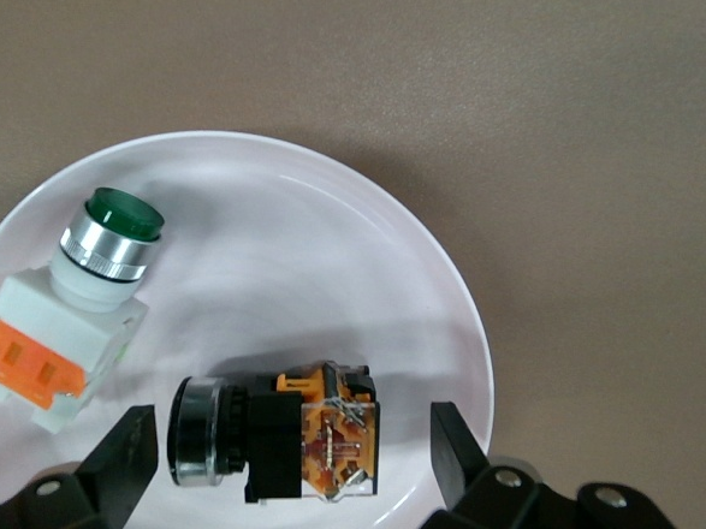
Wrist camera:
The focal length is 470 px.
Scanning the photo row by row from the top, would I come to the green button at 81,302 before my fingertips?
Yes.

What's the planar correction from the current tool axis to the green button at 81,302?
Left 6.5 centimeters and up 4.3 centimeters.

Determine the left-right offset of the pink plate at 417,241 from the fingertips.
Right 4.2 centimeters.

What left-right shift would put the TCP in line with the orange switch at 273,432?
Left 0.5 centimeters.

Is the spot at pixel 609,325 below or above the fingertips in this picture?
Above.

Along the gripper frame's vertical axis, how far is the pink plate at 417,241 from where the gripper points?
Up 6.1 centimeters.

